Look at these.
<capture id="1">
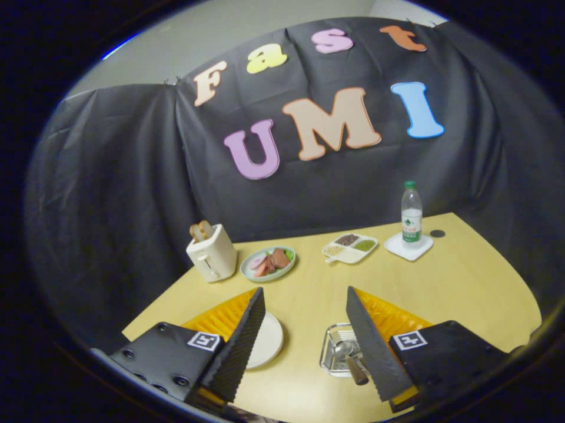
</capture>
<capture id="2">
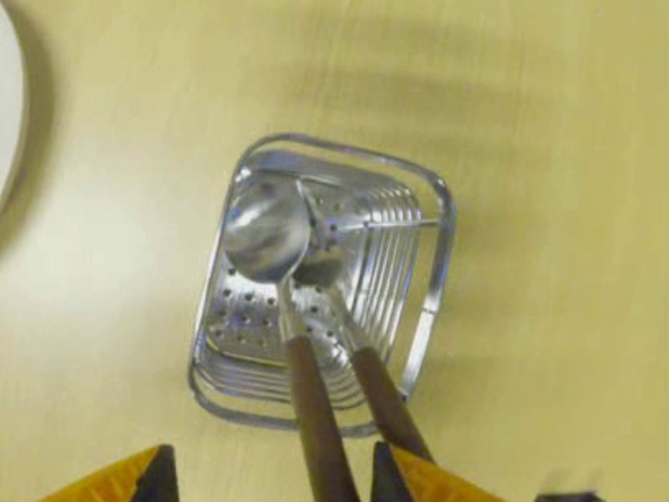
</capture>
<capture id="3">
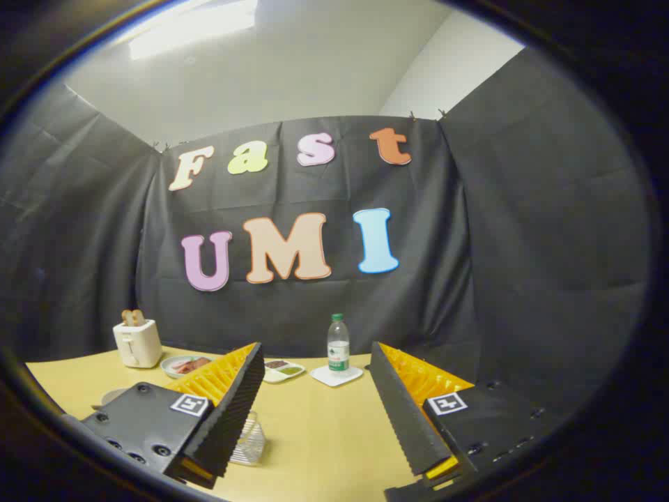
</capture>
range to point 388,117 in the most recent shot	1051 millimetres.
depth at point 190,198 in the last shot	995 millimetres.
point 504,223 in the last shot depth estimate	675 millimetres.
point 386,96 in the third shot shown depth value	1837 millimetres.
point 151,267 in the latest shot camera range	917 millimetres.
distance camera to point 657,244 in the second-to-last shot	320 millimetres.
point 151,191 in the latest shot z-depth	983 millimetres.
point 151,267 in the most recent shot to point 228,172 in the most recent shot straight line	707 millimetres.
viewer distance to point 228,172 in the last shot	1019 millimetres.
